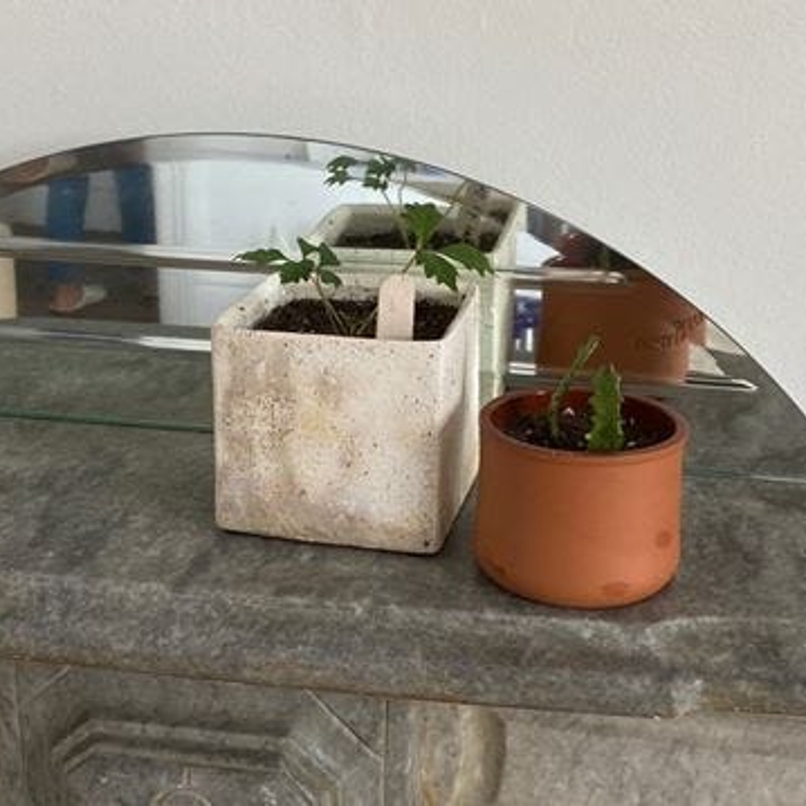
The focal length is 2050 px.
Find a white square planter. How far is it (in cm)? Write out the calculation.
Pixel: (344, 427)
Opposite edges: (216, 407), (477, 447)
Span in the image = sqrt((477 - 216)^2 + (447 - 407)^2) = 264 px
Physical span ≈ 14.6 cm
Depth = focal length * physical span / span in the image = 2050 * 14.6 / 264 = 113.4 cm
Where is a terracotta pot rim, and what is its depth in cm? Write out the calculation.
Pixel: (587, 456)
Opposite edges: (481, 427), (685, 443)
Span in the image = sqrt((685 - 481)^2 + (443 - 427)^2) = 205 px
Physical span ≈ 10.8 cm
Depth = focal length * physical span / span in the image = 2050 * 10.8 / 205 = 108.0 cm
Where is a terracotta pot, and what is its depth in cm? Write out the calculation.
Pixel: (578, 510)
Opposite edges: (479, 492), (679, 528)
Span in the image = sqrt((679 - 479)^2 + (528 - 492)^2) = 203 px
Physical span ≈ 10.7 cm
Depth = focal length * physical span / span in the image = 2050 * 10.7 / 203 = 108.1 cm
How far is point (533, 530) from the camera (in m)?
1.08
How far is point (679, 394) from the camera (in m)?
1.30
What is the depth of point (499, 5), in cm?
126.6
